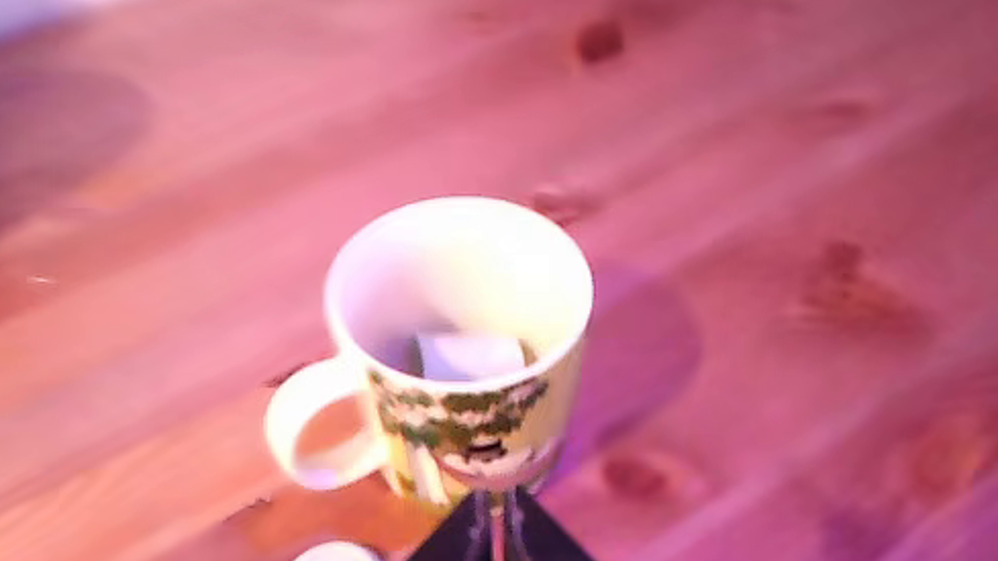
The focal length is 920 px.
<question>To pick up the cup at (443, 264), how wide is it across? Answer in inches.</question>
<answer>Around 2.9 inches</answer>
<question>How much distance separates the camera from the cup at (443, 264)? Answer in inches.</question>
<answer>Around 12.4 inches</answer>
